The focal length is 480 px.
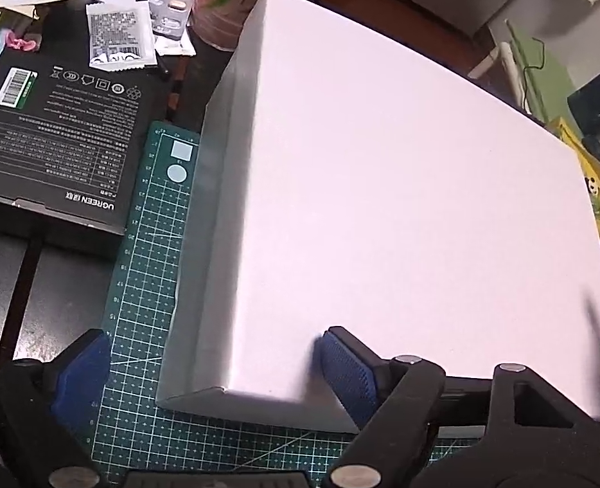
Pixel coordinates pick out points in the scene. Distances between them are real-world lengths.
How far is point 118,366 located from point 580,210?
335mm

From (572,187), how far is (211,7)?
0.310 meters

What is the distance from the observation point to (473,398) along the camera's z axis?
3.79 inches

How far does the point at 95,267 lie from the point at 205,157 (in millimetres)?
92

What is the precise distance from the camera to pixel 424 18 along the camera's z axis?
163.8 centimetres

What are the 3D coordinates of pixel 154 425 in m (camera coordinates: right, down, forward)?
(-0.075, 0.099, 0.236)

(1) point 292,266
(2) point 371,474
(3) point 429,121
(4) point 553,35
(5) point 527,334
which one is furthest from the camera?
(4) point 553,35

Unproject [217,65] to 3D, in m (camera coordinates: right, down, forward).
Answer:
(-0.063, -0.142, 0.359)

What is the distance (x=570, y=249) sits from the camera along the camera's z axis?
28.9 centimetres

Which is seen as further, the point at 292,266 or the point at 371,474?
the point at 292,266

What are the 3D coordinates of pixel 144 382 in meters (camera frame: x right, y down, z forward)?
(-0.082, 0.076, 0.241)

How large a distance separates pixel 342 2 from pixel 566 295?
4.624ft

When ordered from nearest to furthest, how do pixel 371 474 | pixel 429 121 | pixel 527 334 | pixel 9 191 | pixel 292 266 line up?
pixel 371 474, pixel 292 266, pixel 9 191, pixel 527 334, pixel 429 121

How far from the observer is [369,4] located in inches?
58.84

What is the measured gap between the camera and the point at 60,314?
233 mm

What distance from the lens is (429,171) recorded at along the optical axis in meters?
0.237

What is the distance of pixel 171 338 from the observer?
0.242 metres

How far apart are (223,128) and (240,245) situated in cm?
10.2

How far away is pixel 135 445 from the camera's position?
0.226 metres

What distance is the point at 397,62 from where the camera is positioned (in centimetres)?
26.6

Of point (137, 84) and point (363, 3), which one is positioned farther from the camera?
point (363, 3)

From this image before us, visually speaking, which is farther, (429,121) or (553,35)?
(553,35)

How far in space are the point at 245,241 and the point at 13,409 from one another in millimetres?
110
